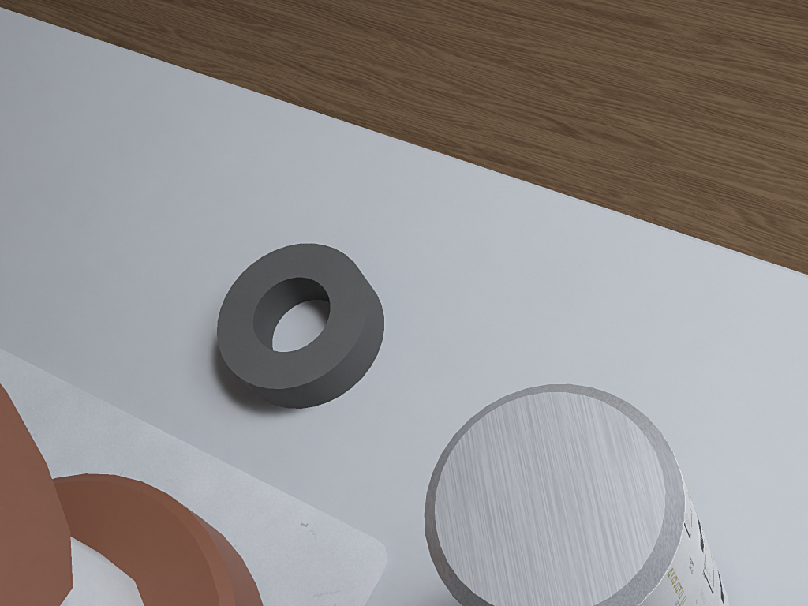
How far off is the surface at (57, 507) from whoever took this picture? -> 36 cm
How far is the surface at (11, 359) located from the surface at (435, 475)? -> 28 cm
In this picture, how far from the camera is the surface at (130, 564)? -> 45 cm
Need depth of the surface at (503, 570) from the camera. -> 31 cm
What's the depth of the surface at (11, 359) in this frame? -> 55 cm
